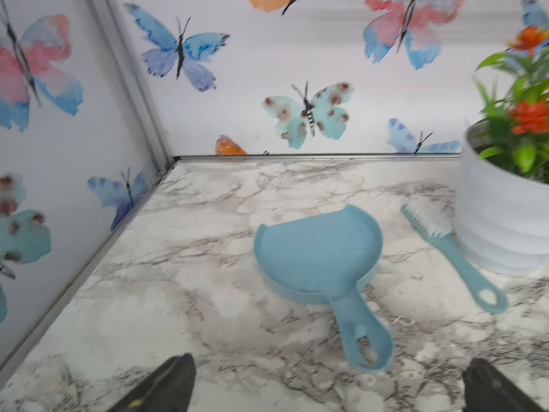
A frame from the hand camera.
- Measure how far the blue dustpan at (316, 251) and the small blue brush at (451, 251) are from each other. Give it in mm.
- I get 148mm.
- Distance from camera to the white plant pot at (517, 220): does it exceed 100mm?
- yes
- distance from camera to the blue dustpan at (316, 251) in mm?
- 308mm from the camera.
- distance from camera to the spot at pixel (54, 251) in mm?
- Close to 403mm.
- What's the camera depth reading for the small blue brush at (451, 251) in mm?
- The small blue brush at (451, 251) sits about 285mm away.
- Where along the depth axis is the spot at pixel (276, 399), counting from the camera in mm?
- 219mm.
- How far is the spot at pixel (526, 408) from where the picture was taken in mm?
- Approximately 60mm.
